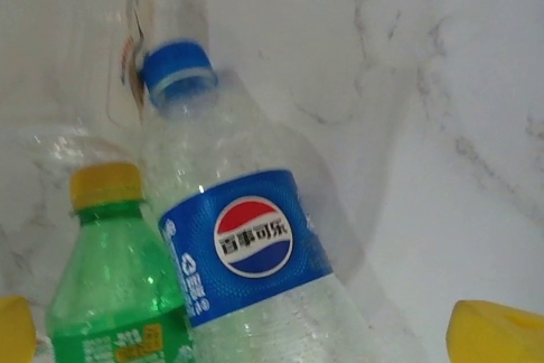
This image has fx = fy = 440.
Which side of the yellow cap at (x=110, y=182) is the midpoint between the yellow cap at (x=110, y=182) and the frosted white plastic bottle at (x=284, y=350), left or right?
right
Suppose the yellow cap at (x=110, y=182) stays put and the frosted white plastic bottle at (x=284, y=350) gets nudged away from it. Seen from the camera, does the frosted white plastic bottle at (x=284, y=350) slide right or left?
right
